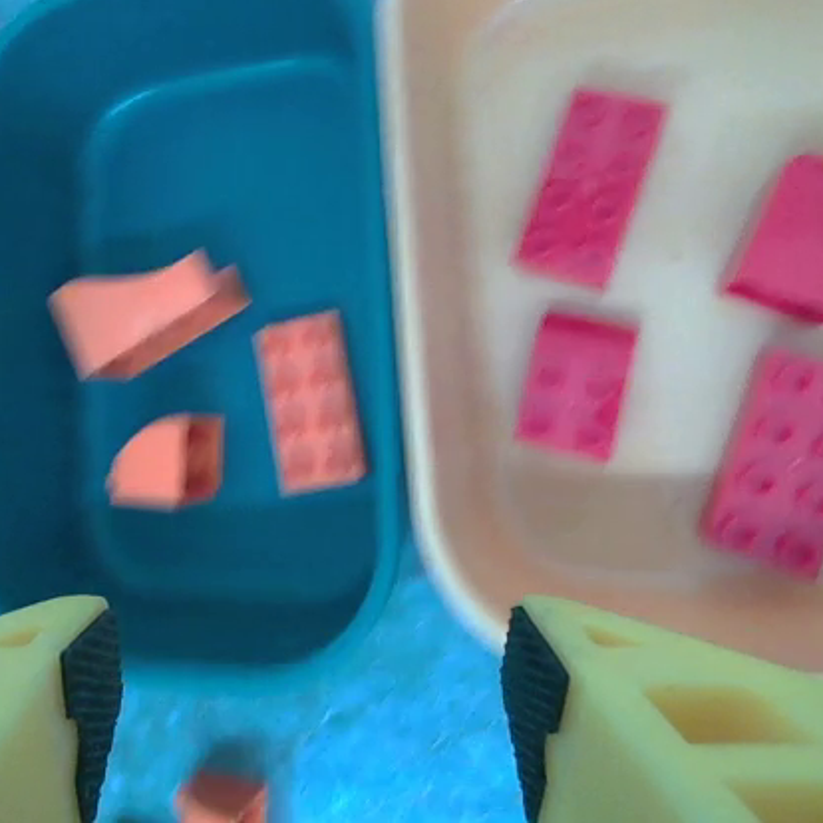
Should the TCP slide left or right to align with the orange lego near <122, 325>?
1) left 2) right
1)

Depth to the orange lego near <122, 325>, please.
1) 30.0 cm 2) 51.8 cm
1)

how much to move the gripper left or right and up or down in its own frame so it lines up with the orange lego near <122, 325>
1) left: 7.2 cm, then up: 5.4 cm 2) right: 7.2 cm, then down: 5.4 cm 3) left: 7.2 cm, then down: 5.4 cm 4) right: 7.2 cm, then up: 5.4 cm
3)

